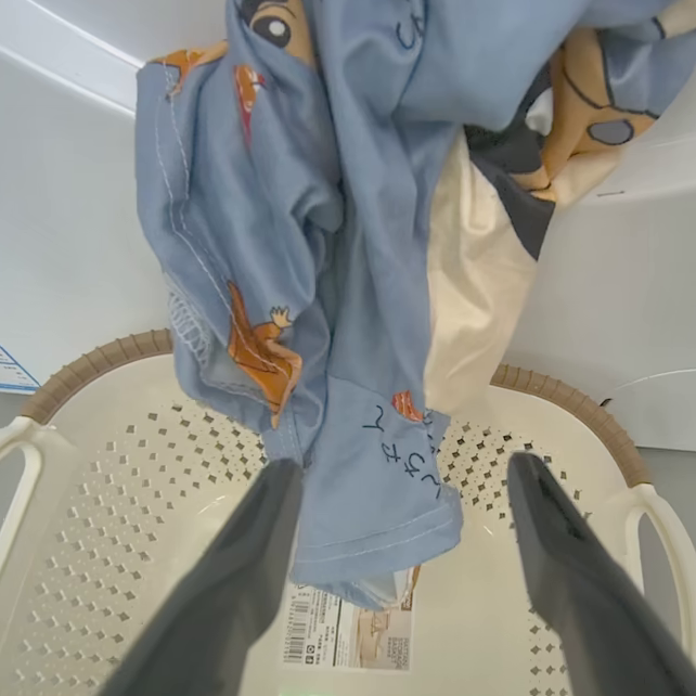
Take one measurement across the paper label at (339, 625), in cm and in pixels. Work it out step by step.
Actual span ≈ 7.7 cm
Endpoints: (288, 623), (410, 629)
Apparent span = √((410 − 288)² + (629 − 623)²) = 122 px
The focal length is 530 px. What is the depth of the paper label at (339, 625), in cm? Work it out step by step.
Depth = focal length × actual span / apparent span = 530 × 7.7 / 122 = 33.5 cm
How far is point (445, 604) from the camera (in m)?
0.343
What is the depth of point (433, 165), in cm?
13.3
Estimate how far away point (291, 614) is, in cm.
33.0
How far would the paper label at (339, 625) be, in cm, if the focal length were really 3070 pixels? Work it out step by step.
Depth = focal length × actual span / apparent span = 3070 × 7.7 / 122 = 193.8 cm
